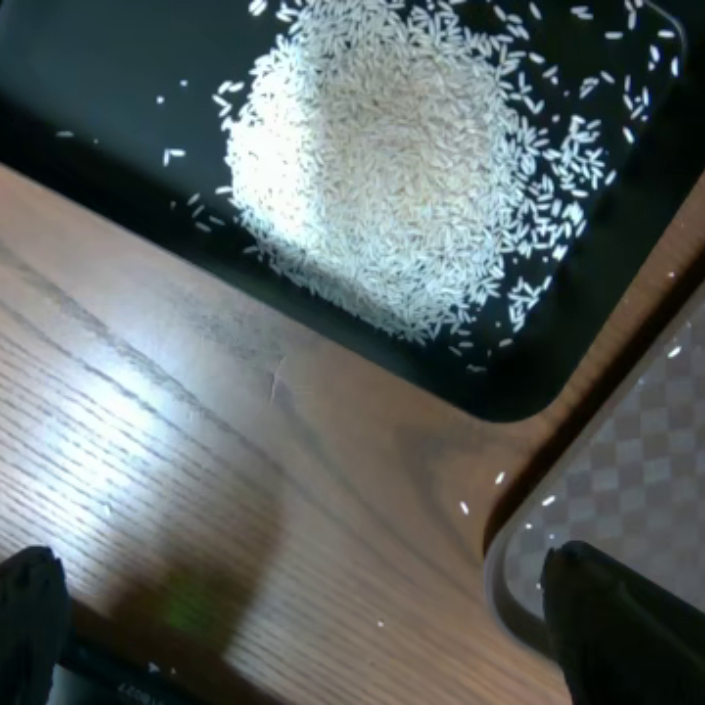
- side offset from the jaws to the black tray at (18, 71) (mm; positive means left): 110
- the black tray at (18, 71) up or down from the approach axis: up
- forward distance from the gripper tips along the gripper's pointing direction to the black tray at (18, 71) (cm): 20.1
